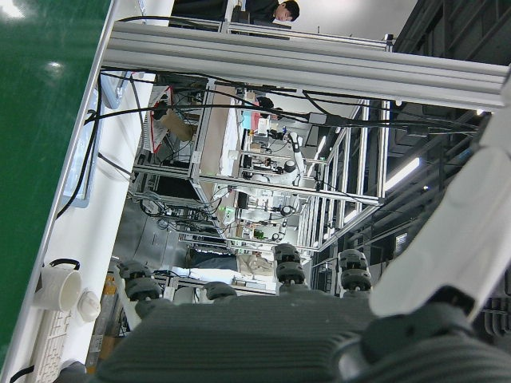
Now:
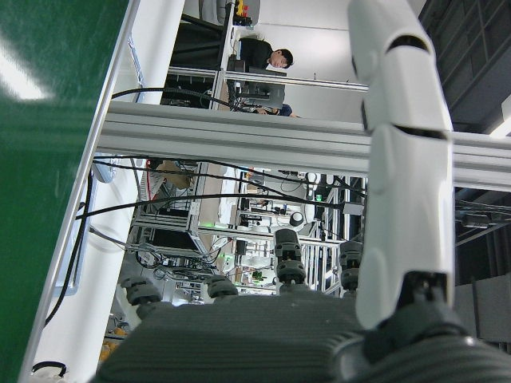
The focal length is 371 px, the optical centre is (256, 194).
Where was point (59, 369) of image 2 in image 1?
[73, 265]
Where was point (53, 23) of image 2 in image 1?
out of view
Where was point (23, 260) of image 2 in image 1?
[59, 105]
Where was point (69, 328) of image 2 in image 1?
[81, 238]
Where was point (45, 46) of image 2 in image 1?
out of view
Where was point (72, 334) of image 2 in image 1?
[84, 245]
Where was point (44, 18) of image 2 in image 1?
out of view
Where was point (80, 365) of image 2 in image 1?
[91, 274]
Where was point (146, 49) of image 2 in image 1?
out of view
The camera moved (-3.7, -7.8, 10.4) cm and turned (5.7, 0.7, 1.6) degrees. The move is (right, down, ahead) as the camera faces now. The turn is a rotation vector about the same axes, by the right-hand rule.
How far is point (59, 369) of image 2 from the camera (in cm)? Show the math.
Match in image 1: (73, 265)
Lens distortion: small
Corrected for the turn = (73, 265) rotated by (-5.7, -0.7, -1.6) degrees = (65, 310)
Disparity in y = 310 − 369 = -59 px
Pixels from centre = 310 − 194 = 116 px
Depth = (focal length × move down − pixels from centre × move ahead) / disparity = (371 × (-7.8) − 116 × 10.4) / (-59) = (-2893.8 − 1206.4) / (-59) = -4100.2 / (-59) = 69.5 cm
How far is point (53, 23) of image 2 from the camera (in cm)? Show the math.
Match in image 1: out of view, so can't triangulate
Depth by eye ≈ 21.8 cm
